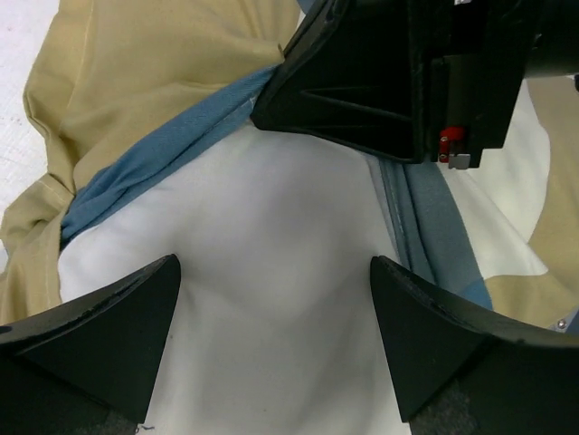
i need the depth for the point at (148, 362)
about 4.6 inches

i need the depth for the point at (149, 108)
about 6.5 inches

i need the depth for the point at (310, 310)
about 5.9 inches

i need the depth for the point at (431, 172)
about 5.7 inches

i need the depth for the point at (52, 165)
about 7.5 inches

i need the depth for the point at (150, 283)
about 4.7 inches

